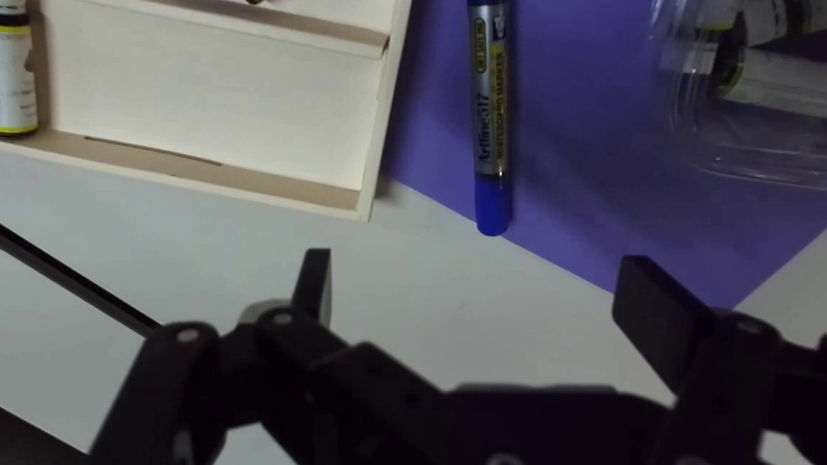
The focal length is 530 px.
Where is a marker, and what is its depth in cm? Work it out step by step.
Location: (489, 106)
Edge pixels: (471, 109), (507, 109)
Size in pixels = 507 - 471 = 36 px
Physical size ≈ 1.7 cm
Distance from the camera = focal length · physical size / size in pixels = 530 · 1.7 / 36 = 25.0 cm
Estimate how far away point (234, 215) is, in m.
0.322
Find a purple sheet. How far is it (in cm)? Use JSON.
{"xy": [577, 129], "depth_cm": 27.3}
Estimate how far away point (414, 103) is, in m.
0.276
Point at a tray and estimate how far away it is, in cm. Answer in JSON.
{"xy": [215, 92], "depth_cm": 28.2}
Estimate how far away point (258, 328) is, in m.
0.113
